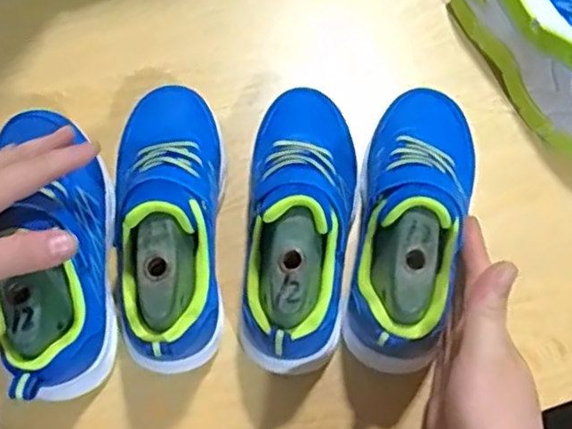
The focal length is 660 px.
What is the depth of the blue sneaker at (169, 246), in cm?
44.5
